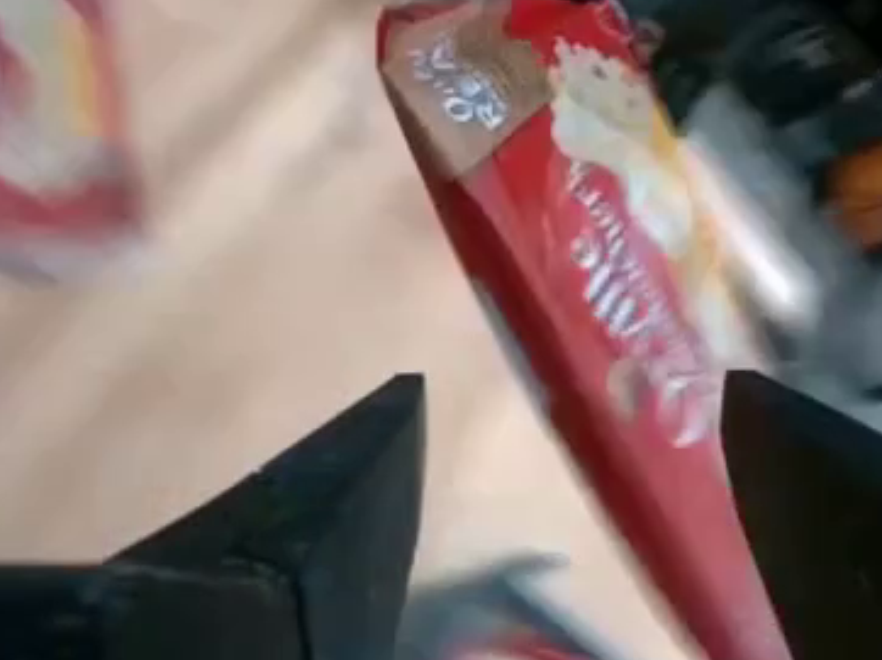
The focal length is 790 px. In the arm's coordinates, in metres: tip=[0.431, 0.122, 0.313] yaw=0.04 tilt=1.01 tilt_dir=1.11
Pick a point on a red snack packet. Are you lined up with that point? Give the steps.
Red snack packet: at (1, 152)
Spot straight below the gripper: (66, 586)
Gap right in the picture ~ -0.075 m
Gap up in the picture ~ 0.179 m
Picture right, in the arm's axes = (cos(yaw), sin(yaw)) = (cos(0.04), sin(0.04)) = (0.999, 0.040)
Picture up, in the arm's axes = (-sin(yaw), cos(yaw)) = (-0.040, 0.999)
Move = gap right * picture right + gap up * picture up = -0.075 * (0.999, 0.040) + 0.179 * (-0.040, 0.999) = (-0.082, 0.176) m
New position = tip + move = (0.431, 0.122) + (-0.082, 0.176) = (0.349, 0.298) m
Distance to move = sqrt((-0.082)**2 + 0.176**2) = 0.194 m
Lined up (within 0.02 m)? 0.194 >= 0.02, so no
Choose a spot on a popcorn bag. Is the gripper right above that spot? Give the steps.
Popcorn bag: at (527, 108)
Spot straight below the gripper: (66, 586)
Gap right in the picture ~ 0.007 m
Gap up in the picture ~ 0.065 m
Picture right, in the arm's axes = (cos(yaw), sin(yaw)) = (cos(0.04), sin(0.04)) = (0.999, 0.040)
Picture up, in the arm's axes = (-sin(yaw), cos(yaw)) = (-0.040, 0.999)
Move = gap right * picture right + gap up * picture up = 0.007 * (0.999, 0.040) + 0.065 * (-0.040, 0.999) = (0.004, 0.065) m
New position = tip + move = (0.431, 0.122) + (0.004, 0.065) = (0.435, 0.187) m
Distance to move = sqrt(0.004**2 + 0.065**2) = 0.065 m
Lined up (within 0.02 m)? 0.065 >= 0.02, so no
